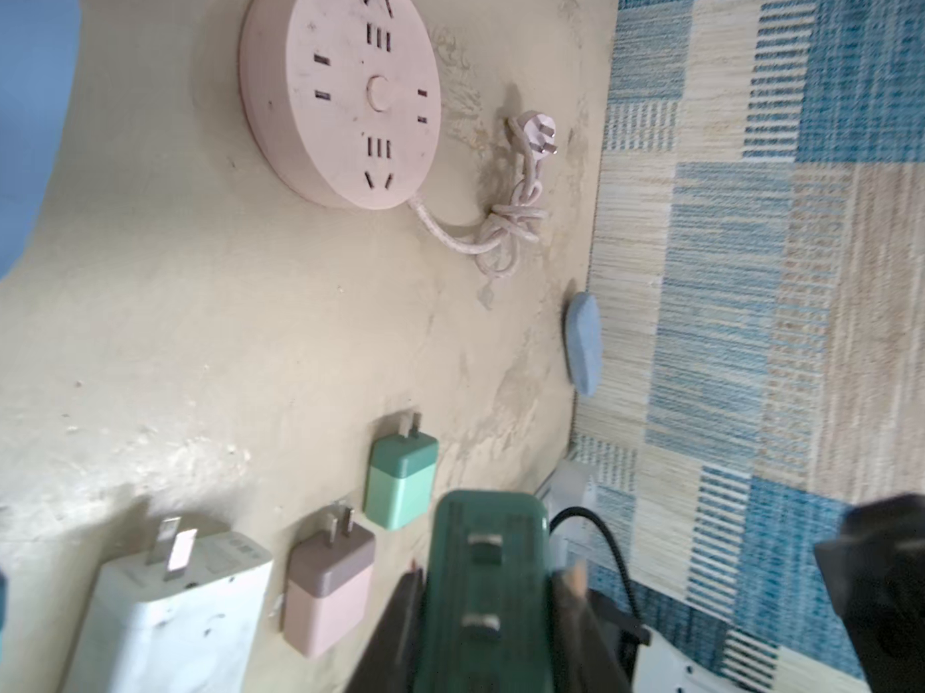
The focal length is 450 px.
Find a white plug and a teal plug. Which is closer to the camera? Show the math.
White plug: at (177, 600), depth ≈ 15.2 cm
Teal plug: at (403, 456), depth ≈ 27.7 cm
Depths: 15.2 < 27.7
Closer: white plug
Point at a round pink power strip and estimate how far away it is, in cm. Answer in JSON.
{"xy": [336, 64], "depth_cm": 17.8}
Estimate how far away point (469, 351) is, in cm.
36.9
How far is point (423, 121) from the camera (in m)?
0.226
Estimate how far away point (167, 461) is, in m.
0.170
